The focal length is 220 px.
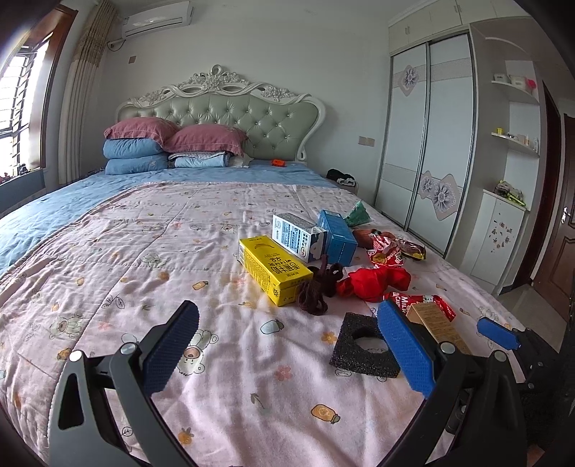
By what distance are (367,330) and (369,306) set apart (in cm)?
6.4

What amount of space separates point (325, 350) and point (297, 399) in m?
0.063

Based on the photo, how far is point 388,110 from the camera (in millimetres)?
1953

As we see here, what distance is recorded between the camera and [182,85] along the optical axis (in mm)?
1563

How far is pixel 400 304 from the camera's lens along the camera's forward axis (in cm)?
23.4

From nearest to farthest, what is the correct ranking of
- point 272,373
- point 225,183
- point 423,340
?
1. point 423,340
2. point 272,373
3. point 225,183

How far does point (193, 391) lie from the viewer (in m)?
0.139

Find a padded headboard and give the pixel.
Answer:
(223, 121)

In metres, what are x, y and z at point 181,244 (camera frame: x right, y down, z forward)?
(-0.201, 0.008, 0.382)

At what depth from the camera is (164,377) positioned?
0.208 feet

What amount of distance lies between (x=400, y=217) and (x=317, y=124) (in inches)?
47.39

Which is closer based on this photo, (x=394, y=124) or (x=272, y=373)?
(x=272, y=373)

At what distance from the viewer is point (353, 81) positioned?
1.817m

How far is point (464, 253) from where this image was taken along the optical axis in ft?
4.387

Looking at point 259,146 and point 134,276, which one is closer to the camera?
point 134,276

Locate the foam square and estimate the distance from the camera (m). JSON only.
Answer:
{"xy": [359, 354], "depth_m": 0.174}

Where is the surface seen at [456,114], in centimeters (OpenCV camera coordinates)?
(128.3, -96.6, 111.6)

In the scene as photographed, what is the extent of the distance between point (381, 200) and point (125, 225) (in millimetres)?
2359

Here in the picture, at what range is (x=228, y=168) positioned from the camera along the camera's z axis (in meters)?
1.451
